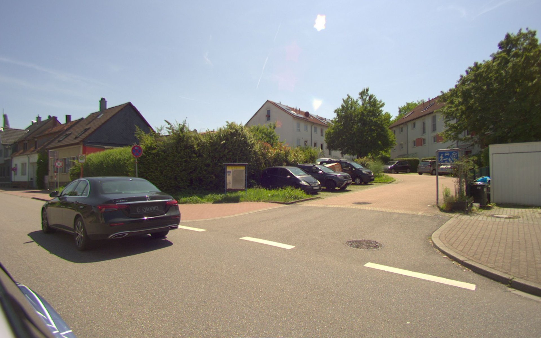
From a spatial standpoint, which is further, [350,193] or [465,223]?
[350,193]

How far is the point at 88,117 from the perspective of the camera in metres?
36.7

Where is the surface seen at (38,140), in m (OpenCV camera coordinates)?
(-29.33, -3.41, 36.24)

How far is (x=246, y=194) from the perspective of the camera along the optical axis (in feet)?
46.4

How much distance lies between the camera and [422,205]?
415 inches

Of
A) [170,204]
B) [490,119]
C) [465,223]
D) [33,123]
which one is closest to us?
[170,204]

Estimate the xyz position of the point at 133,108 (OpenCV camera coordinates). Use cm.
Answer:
(-1501, -652, 3180)

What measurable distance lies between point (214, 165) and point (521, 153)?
13.7 meters

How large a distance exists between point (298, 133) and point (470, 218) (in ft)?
129

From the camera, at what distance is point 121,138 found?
3079 cm

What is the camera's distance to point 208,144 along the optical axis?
15258mm

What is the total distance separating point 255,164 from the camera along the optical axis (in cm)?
1811

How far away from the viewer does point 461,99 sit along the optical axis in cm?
2290

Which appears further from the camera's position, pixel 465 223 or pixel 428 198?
pixel 428 198

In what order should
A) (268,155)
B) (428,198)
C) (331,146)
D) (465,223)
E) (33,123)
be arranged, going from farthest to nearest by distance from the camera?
(33,123), (331,146), (268,155), (428,198), (465,223)

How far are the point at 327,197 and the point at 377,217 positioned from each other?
248 inches

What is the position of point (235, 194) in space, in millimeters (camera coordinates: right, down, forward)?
(-1622, 1329, 14583)

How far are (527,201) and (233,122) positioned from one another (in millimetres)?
13952

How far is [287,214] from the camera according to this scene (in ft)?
32.1

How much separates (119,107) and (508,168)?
3497cm

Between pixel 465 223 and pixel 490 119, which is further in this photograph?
pixel 490 119

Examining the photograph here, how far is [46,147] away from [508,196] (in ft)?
147

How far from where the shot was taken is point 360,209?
9.95m
